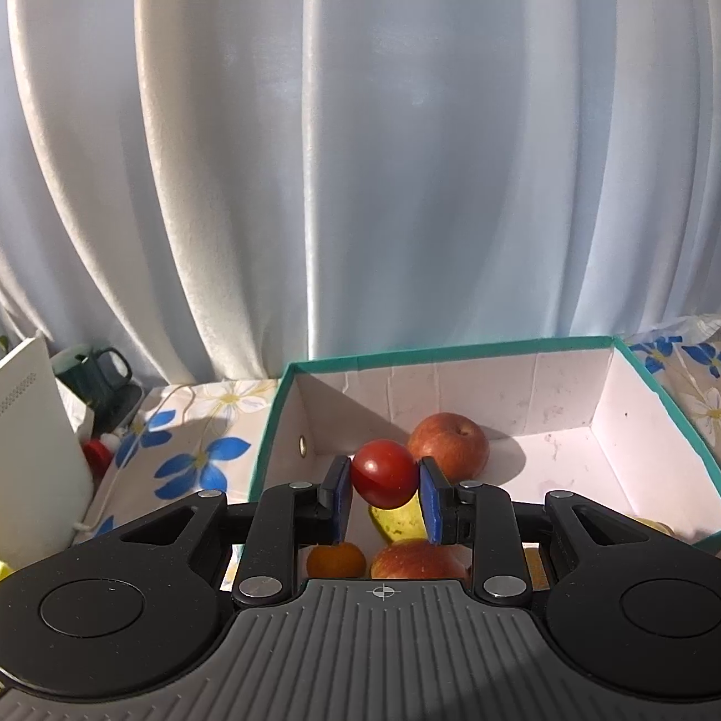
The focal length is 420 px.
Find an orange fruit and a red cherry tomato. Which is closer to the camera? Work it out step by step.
Orange fruit: at (335, 559), depth ≈ 25.6 cm
Red cherry tomato: at (384, 481), depth ≈ 13.0 cm
Comparison: 13.0 < 25.6
Answer: red cherry tomato
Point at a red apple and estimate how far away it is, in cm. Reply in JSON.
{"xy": [451, 447], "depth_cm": 31.0}
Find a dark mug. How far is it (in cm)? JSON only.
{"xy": [104, 372], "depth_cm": 46.0}
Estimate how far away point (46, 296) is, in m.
0.406
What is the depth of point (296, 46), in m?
0.285
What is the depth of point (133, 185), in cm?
36.5
